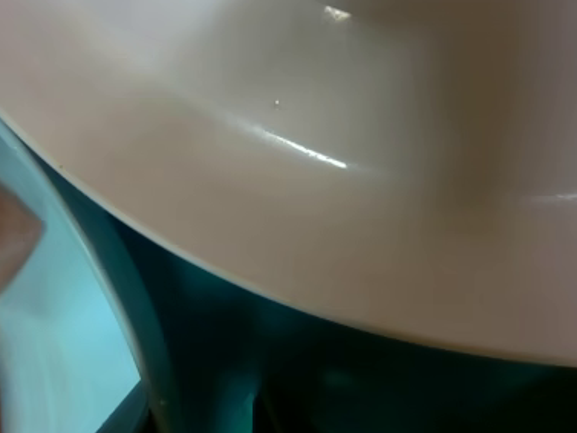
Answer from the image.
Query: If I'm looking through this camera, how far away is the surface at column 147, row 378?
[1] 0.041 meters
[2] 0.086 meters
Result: [2] 0.086 meters
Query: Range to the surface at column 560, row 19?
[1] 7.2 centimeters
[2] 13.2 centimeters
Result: [1] 7.2 centimeters
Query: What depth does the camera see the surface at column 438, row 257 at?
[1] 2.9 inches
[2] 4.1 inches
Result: [1] 2.9 inches
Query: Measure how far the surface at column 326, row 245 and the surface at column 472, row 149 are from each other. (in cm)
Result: 2.5 centimeters.
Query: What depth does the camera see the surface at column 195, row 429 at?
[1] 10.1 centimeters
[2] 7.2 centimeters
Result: [1] 10.1 centimeters
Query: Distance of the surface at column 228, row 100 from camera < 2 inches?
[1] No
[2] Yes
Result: [1] No
